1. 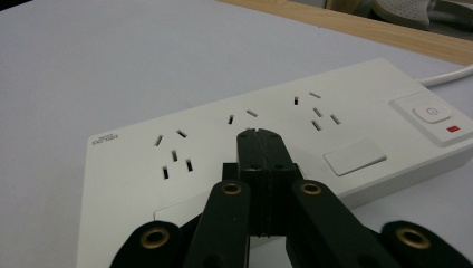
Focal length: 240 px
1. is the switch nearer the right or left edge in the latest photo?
right
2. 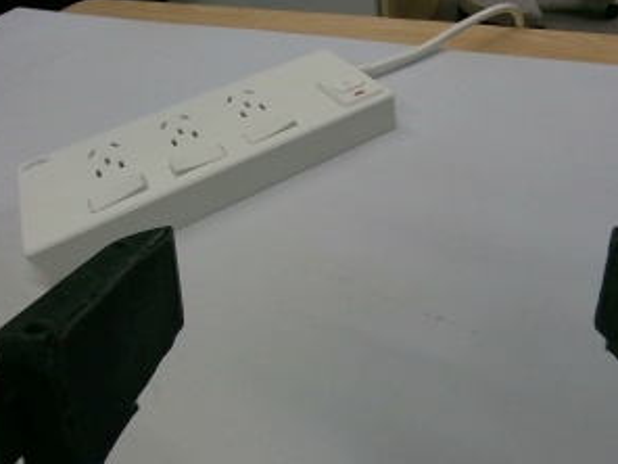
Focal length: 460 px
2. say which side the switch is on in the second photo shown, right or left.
left
